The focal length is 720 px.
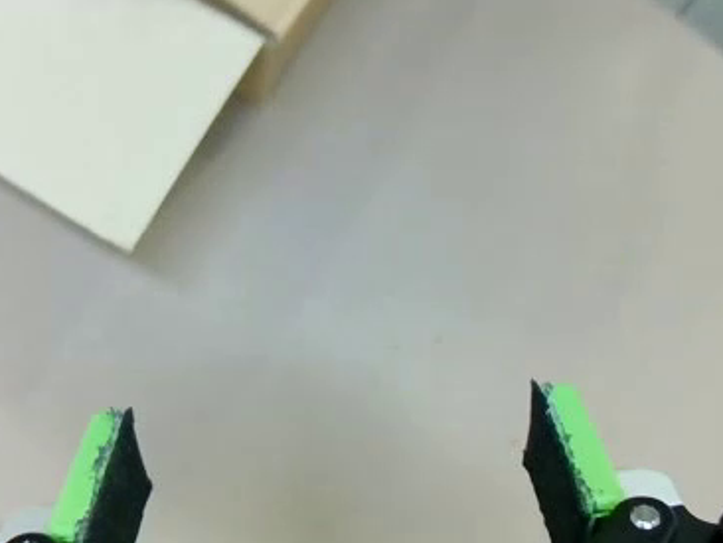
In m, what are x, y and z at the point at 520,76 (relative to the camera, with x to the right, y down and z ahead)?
(0.107, -0.129, 0.459)

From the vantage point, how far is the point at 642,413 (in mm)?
449

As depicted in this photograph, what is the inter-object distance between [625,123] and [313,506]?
12.78 inches

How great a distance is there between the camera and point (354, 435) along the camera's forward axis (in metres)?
0.416

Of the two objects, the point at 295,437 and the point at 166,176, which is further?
the point at 295,437

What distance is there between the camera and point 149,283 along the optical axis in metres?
0.403

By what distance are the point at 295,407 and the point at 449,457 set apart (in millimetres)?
98

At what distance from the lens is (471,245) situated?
44.0 centimetres

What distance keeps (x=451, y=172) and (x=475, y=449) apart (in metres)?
0.171

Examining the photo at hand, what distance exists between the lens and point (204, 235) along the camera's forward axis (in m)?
0.411

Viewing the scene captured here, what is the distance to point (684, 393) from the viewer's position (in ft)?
1.497

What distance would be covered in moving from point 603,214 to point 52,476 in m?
0.382

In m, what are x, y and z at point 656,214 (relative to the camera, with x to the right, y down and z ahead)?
(0.203, -0.038, 0.465)

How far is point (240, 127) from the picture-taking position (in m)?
0.421

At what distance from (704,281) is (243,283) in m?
0.313

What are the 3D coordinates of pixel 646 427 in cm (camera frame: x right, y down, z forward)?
(19.2, 10.4, 44.9)

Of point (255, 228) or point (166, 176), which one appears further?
point (255, 228)

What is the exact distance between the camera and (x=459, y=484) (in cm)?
42.4

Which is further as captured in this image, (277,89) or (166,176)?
(277,89)

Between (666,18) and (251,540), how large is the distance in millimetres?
463

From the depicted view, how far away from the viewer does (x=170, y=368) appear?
1.315ft
